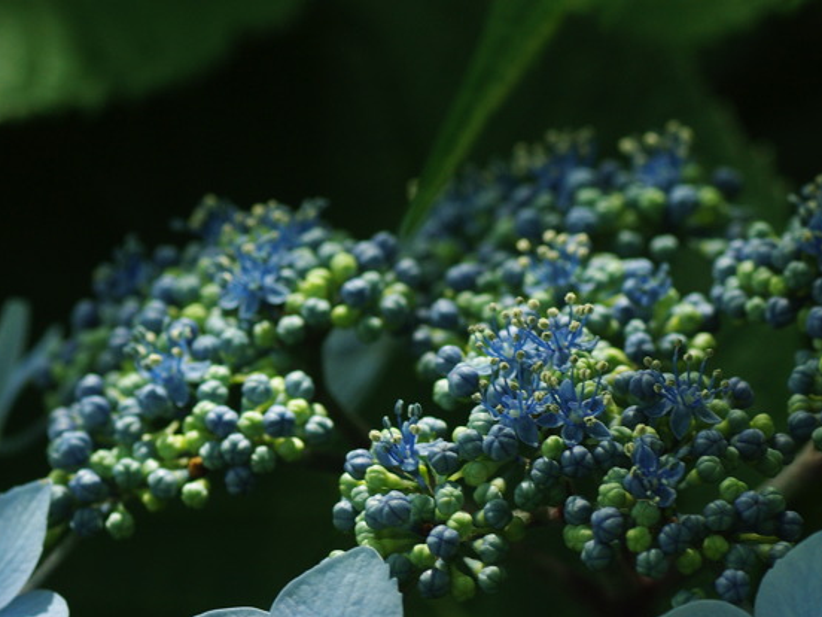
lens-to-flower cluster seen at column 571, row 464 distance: 21.5 centimeters
